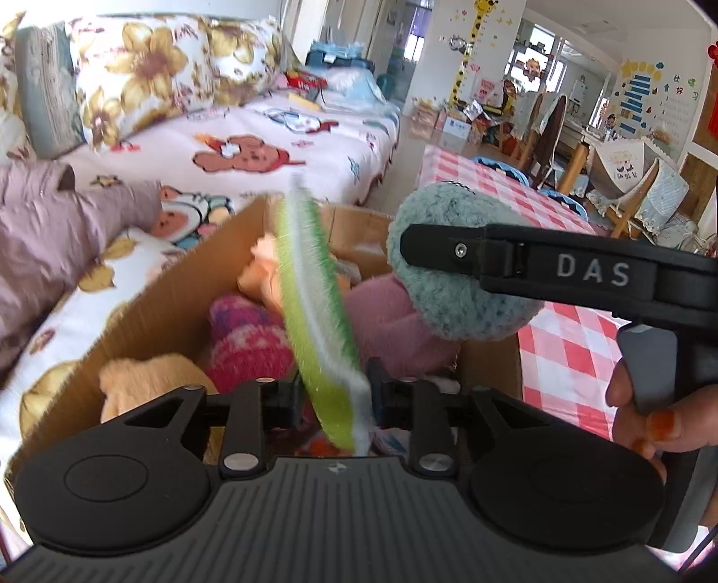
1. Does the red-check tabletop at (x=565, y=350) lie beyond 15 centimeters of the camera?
yes
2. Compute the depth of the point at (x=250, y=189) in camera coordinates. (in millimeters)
The camera is 683 millimeters from the point at (x=250, y=189).
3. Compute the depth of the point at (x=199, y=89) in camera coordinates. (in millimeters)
Close to 881 millimeters.
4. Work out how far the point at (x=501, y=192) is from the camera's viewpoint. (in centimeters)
Depth: 79.2 centimeters.
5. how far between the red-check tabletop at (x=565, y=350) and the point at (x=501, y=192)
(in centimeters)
Best guess: 55.9 centimeters.
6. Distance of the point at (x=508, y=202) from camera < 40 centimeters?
no
